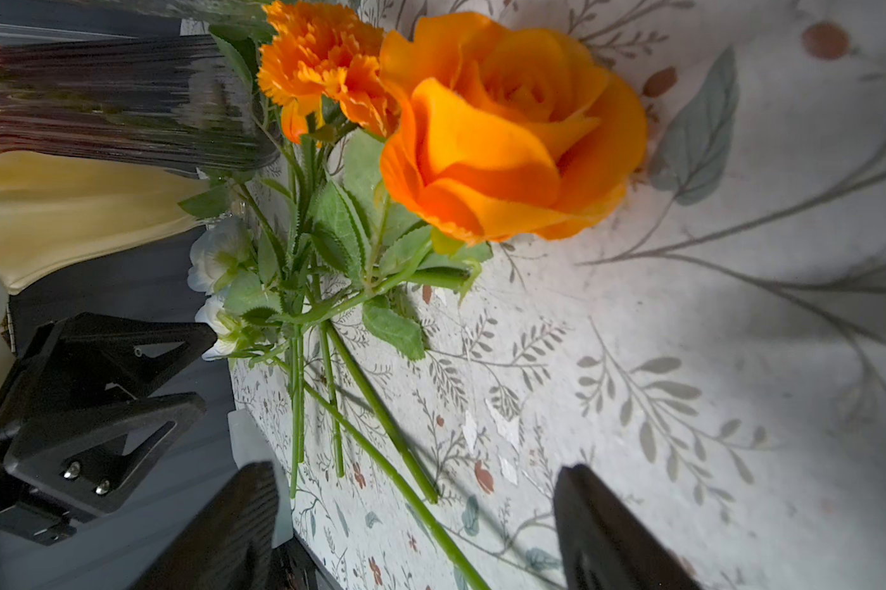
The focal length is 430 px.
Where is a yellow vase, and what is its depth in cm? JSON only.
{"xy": [54, 209], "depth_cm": 39.6}
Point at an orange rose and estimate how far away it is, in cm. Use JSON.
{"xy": [515, 149], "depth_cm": 9.5}
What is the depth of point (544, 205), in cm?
9.8
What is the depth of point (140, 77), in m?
0.310
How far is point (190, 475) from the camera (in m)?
0.733
